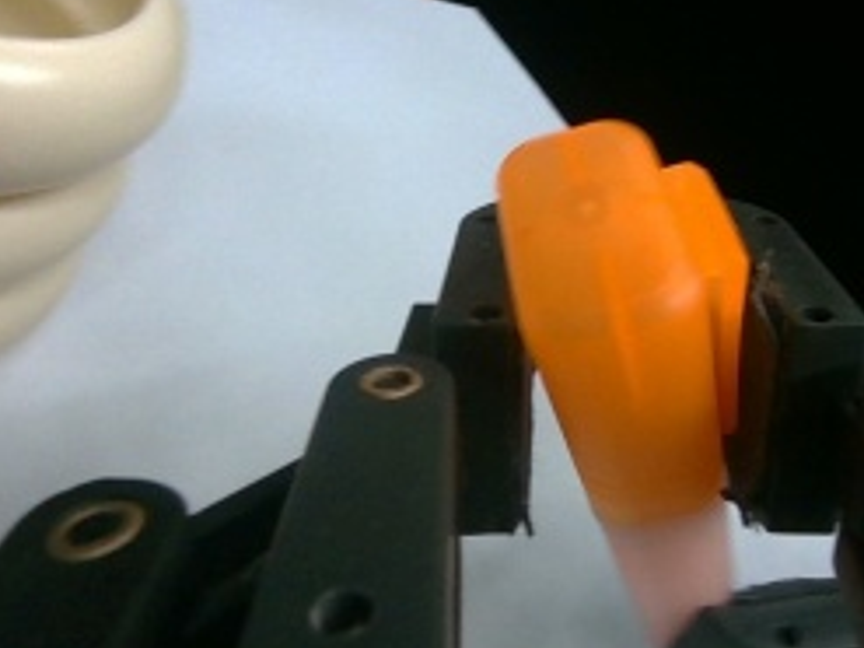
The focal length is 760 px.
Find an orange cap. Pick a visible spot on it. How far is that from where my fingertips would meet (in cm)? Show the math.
Where the fingertips would meet: pixel (610, 289), depth ≈ 11.4 cm
Orange cap: pixel (620, 320), depth ≈ 7.7 cm
Forward = object depth - fingertip depth = 7.7 - 11.4 = -3.7 cm
Right of the fingertips ≈ -0.2 cm
Down from the fingertips ≈ 0.1 cm
Distance = √(forward² + right² + down²) = √((-3.7)² + (-0.2)² + 0.1²) = 3.7 cm
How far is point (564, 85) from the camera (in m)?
1.290
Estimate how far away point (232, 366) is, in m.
0.235
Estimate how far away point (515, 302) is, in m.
0.083
